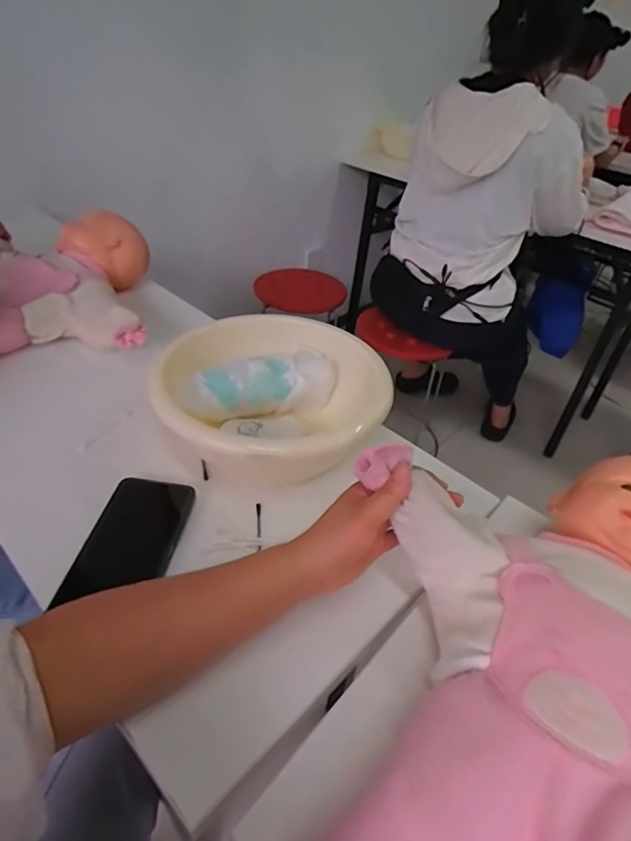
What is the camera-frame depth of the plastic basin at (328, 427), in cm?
57.3
